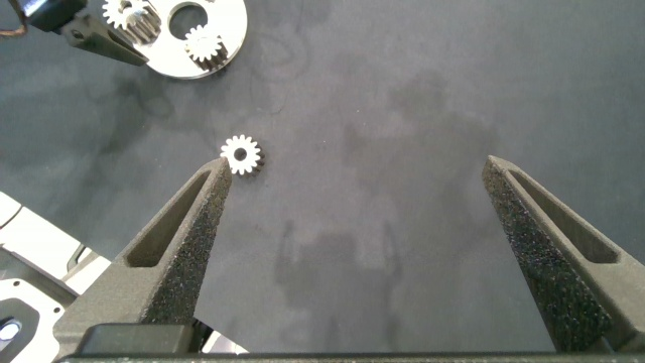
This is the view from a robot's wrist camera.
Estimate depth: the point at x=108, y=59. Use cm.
38.6cm
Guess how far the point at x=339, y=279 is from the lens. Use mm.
349mm
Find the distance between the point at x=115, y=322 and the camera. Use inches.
2.5in
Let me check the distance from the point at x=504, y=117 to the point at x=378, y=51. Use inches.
6.3in
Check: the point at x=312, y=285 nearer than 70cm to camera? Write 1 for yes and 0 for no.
1
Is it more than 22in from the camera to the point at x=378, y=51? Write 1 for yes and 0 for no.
0
